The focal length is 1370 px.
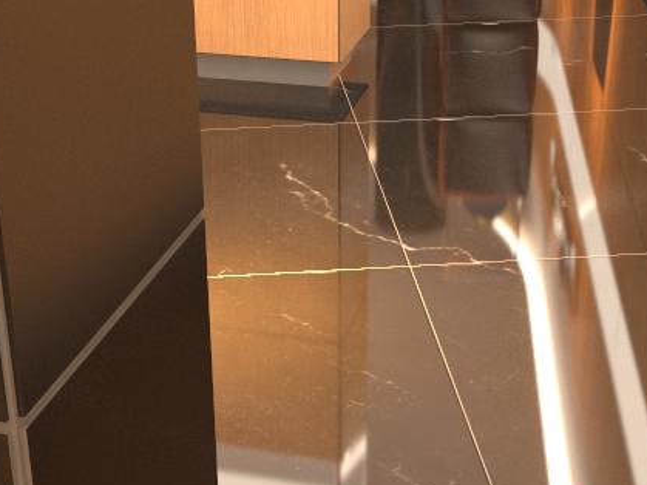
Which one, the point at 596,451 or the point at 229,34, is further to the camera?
the point at 229,34

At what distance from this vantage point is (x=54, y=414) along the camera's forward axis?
3.42 ft

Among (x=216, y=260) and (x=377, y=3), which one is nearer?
(x=216, y=260)

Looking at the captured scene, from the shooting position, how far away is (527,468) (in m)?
2.55

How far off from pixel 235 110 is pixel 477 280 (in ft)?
4.44

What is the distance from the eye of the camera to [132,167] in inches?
44.9

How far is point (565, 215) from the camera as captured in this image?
358 centimetres

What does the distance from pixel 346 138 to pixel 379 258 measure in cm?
82

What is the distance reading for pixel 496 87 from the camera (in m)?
4.50

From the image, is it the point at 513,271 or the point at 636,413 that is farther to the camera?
the point at 513,271

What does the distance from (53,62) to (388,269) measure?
2362 millimetres

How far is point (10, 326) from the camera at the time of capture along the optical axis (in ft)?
3.15

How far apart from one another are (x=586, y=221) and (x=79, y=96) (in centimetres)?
266

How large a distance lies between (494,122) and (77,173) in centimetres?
326

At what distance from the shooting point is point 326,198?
145 inches

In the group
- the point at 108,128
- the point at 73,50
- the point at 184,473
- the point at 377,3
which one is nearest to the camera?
the point at 73,50

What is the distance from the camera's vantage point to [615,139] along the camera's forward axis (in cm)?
406

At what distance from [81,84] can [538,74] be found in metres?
3.72

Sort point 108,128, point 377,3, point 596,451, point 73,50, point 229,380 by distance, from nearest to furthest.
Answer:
1. point 73,50
2. point 108,128
3. point 596,451
4. point 229,380
5. point 377,3

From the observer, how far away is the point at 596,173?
151 inches

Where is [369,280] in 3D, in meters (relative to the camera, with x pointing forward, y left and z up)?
(3.25, -0.11, -0.09)

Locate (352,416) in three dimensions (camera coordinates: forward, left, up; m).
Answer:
(2.72, -0.06, -0.34)

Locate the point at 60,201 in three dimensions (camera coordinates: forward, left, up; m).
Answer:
(1.01, 0.20, 0.03)
